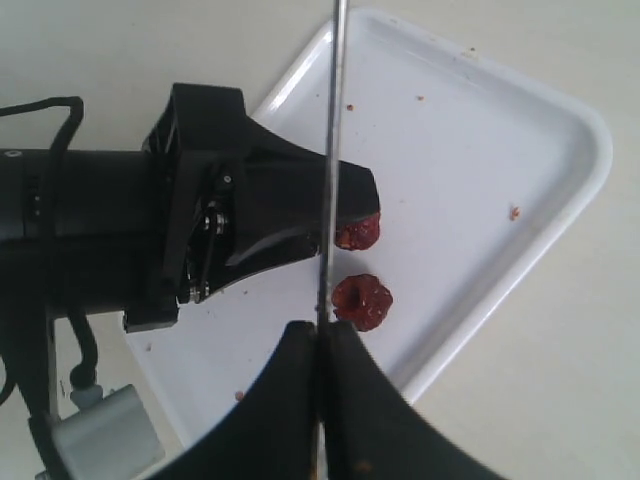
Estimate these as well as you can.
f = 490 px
From point x=455, y=192, how far is point x=267, y=311 (inches)? Reply in plain English.
Answer: Roughly 4.8 inches in a straight line.
From the camera's point of view, is point x=609, y=349 or point x=444, y=443 farther away? Reply in plain English.
Answer: Point x=609, y=349 is the farther one.
Quick one: depth of point x=455, y=192 (inches)? Reply in plain English.
Answer: That's 9.5 inches.
Need depth of point x=33, y=90 from the camera. Give it in inches. Reply in plain English.
Answer: Estimated at 20.2 inches.
What's the depth of point x=620, y=196 in this frame (inches)? Reply in plain English.
Answer: Looks like 8.1 inches.
Depth to point x=178, y=336, please. Give it in inches. Reply in plain English.
Answer: Close to 12.0 inches.
Find the depth of point x=267, y=311. Give it in inches. Reply in plain English.
Answer: The depth is 10.9 inches.
